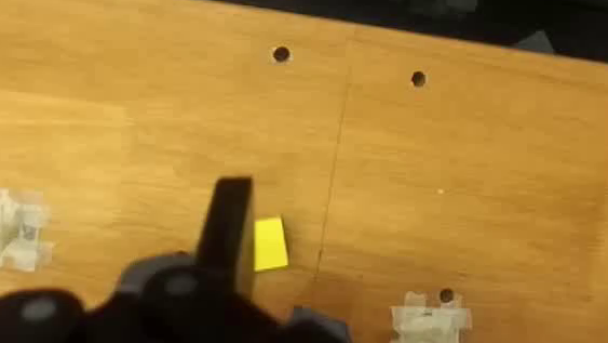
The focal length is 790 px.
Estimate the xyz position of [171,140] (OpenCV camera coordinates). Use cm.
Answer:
(-7.7, -1.9, 46.3)

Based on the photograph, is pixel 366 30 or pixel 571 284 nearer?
pixel 366 30

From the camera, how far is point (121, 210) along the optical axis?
1.542 feet

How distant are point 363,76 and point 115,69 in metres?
0.14

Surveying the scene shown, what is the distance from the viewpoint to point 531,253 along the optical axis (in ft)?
1.58

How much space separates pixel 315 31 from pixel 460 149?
0.11 m

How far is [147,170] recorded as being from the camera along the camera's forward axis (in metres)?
0.47

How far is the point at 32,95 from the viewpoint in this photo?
45.5cm

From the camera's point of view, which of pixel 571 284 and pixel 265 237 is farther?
pixel 571 284

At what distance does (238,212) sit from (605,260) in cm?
39.8

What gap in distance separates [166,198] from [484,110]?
7.63 inches

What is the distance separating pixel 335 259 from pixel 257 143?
84mm

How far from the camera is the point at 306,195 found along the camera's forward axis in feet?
1.55

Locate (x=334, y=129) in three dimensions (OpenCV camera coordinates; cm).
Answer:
(1.8, -2.5, 46.4)

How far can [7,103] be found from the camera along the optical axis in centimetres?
45.6

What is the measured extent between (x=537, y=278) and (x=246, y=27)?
231 mm

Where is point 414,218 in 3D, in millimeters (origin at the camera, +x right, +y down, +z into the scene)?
(66, 27, 476)

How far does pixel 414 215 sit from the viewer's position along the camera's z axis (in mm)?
476

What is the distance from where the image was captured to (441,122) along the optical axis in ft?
1.53

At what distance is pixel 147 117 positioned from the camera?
1.508 feet
